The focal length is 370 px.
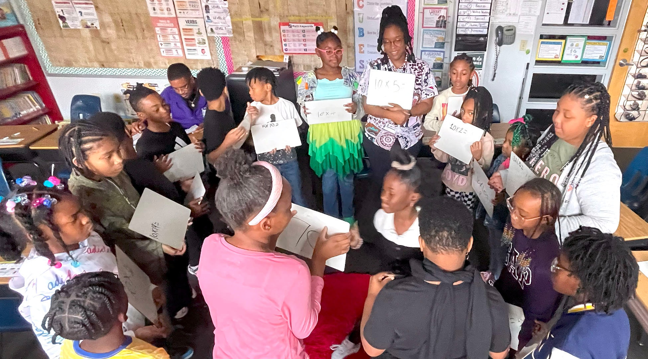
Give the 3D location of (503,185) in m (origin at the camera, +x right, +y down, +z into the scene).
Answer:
(1.09, 0.04, 2.24)

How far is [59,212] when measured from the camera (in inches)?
59.8

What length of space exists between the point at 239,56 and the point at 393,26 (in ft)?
10.4

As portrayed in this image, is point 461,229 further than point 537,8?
No

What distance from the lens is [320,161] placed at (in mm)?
3041

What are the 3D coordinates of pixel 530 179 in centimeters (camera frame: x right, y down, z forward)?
(106, 0, 187)

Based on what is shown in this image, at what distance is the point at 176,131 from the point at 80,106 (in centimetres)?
302

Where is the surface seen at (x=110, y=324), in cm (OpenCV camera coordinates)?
(-79, 54, 136)

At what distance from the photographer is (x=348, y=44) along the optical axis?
489cm

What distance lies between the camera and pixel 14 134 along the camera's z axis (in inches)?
150

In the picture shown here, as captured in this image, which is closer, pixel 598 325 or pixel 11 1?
pixel 598 325

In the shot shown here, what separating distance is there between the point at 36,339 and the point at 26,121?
13.0ft

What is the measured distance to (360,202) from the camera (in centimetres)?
398

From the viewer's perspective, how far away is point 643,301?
5.90 feet

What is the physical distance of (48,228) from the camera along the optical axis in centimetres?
150

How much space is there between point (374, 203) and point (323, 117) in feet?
4.09

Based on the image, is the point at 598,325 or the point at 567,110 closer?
the point at 598,325

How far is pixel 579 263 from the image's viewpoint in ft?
4.18

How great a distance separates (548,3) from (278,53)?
3.50 meters

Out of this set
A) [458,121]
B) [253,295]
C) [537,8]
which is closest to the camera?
[253,295]

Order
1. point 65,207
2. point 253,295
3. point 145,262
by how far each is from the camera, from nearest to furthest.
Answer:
point 253,295, point 65,207, point 145,262

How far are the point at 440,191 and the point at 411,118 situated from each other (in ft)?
2.02

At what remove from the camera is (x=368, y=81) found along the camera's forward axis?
274 centimetres
